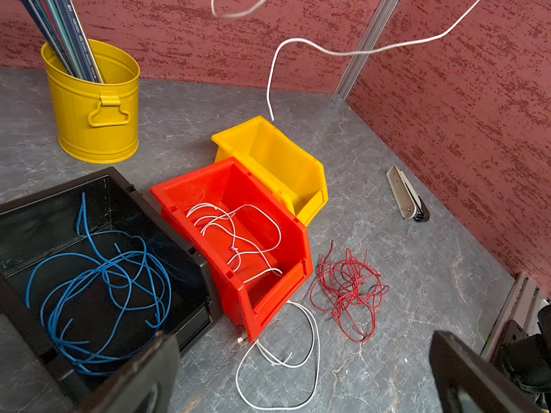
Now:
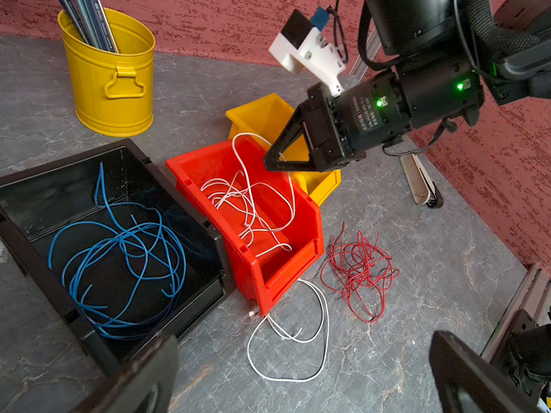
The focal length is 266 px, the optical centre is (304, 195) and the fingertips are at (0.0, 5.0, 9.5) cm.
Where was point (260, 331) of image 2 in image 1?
[249, 358]
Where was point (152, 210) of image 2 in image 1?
[136, 237]
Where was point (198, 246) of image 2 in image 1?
[184, 273]
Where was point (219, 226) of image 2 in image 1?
[204, 252]
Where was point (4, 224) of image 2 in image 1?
out of view
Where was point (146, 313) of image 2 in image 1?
[129, 346]
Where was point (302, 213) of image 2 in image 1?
[289, 234]
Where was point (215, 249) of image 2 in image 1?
[201, 275]
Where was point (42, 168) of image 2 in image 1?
[22, 201]
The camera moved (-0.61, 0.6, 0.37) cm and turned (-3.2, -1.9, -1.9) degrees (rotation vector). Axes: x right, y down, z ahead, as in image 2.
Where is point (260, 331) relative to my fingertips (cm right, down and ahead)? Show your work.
Match in image 1: (249, 358)
Lens distortion: small
With the camera's turn undone = (249, 358) rotated by (3.2, 1.9, 1.9) degrees = (255, 336)
Parallax in x = 255 − 260 = -5 px, too small to triangulate
Estimated depth ≈ 29.8 cm
Right of the camera ≈ -4.9 cm
Down from the camera ≈ 14.3 cm
Offset = (right, down, depth) − fingertips = (-4.9, 14.3, 29.8) − (0.0, 5.0, 9.5) = (-4.9, 9.3, 20.3) cm
Between the fingers? no
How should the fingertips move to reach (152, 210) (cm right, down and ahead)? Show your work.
Match in image 1: (136, 237)
Lens distortion: small
With the camera's turn undone = (136, 237) rotated by (3.2, 1.9, 1.9) degrees = (148, 216)
Parallax in y = 216 − 210 = 6 px, too small to triangulate
Estimated depth ≈ 29.6 cm
Right of the camera ≈ -16.9 cm
Down from the camera ≈ 1.5 cm
Offset = (right, down, depth) − fingertips = (-16.9, 1.5, 29.6) − (0.0, 5.0, 9.5) = (-16.9, -3.5, 20.1) cm
Between the fingers? no
